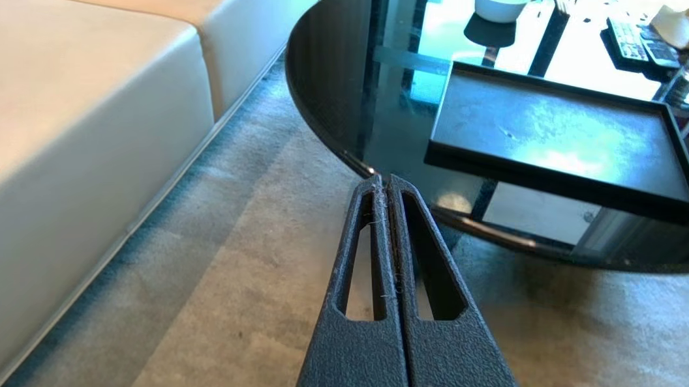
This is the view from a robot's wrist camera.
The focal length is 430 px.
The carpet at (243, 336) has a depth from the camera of 84.0 centimetres.
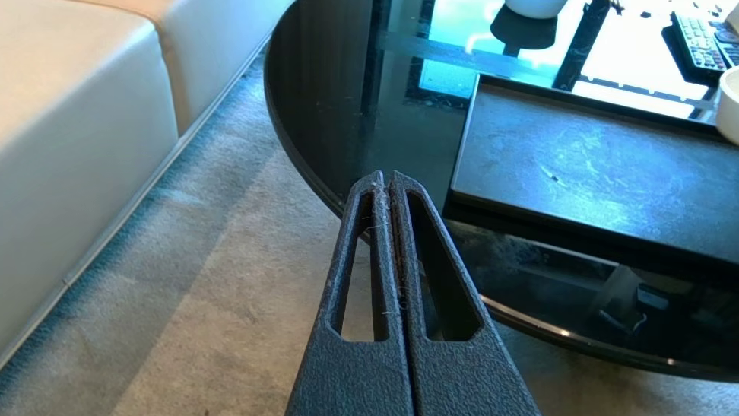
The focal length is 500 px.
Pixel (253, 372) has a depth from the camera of 82.3 centimetres.
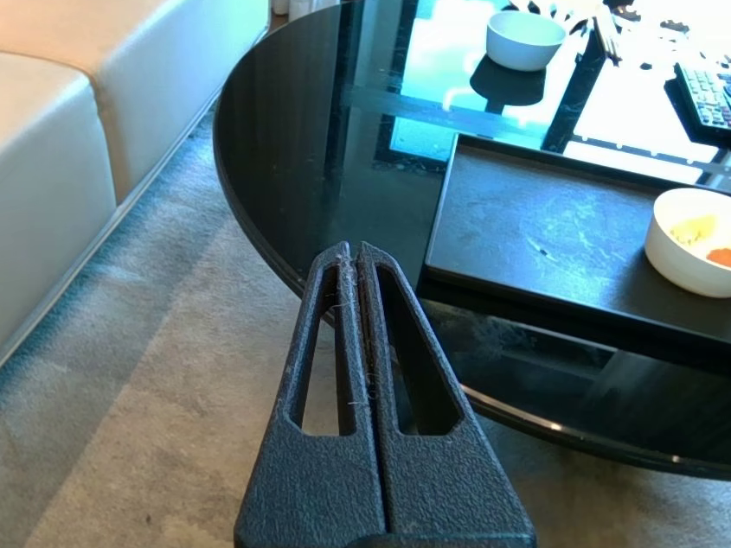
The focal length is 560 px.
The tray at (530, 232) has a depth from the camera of 59.8 centimetres.
